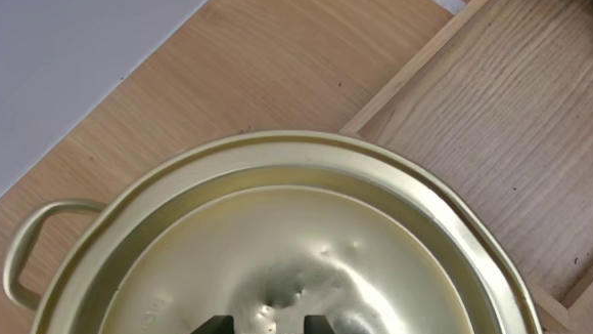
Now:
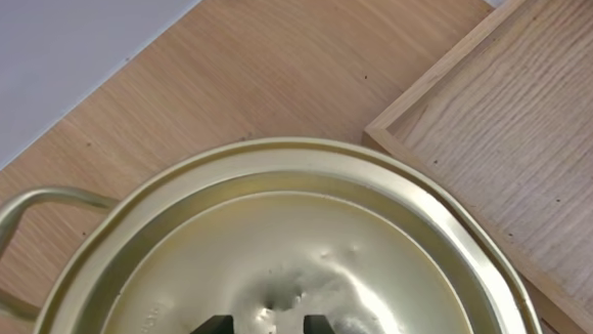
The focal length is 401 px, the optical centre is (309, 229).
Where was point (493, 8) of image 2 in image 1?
[453, 15]
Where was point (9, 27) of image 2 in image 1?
[13, 53]
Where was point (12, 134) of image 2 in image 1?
[22, 152]
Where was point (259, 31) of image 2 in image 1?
[241, 46]
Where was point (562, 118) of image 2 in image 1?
[517, 114]
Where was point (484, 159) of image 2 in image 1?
[447, 154]
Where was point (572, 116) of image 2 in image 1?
[525, 112]
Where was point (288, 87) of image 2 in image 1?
[270, 97]
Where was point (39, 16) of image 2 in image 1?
[39, 43]
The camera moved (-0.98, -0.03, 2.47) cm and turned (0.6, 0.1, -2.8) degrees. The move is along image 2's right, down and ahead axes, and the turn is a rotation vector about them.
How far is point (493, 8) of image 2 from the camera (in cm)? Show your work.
In image 1: (453, 15)
Lens distortion: small
Corrected for the turn = (453, 15) rotated by (-0.6, -0.1, 2.8) degrees = (462, 28)
Parallax in x = 462 - 493 = -31 px
Pixels from centre = 462 - 309 = 153 px
Depth = (focal length × move right - pixels from centre × move ahead) / parallax = (401 × (-0.98) - 153 × 2.47) / (-31) = (-392.98 - 377.91) / (-31) = -770.89 / (-31) = 24.9 cm
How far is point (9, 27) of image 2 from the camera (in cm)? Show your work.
In image 1: (13, 53)
Lens distortion: small
Corrected for the turn = (13, 53) rotated by (-0.6, -0.1, 2.8) degrees = (22, 44)
Parallax in y = 44 - 27 = 17 px
Pixels from centre = 44 - 229 = -185 px
Depth = (focal length × move down - pixels from centre × move ahead) / parallax = (401 × (-0.03) - (-185) × 2.47) / 17 = (-12.03 - (-456.95)) / 17 = 444.92 / 17 = 26.2 cm
